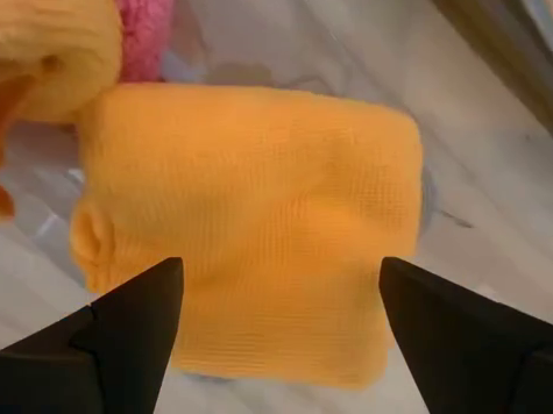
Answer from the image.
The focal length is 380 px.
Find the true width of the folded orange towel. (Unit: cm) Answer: 11.7 cm.
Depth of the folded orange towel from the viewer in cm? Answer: 12.7 cm.
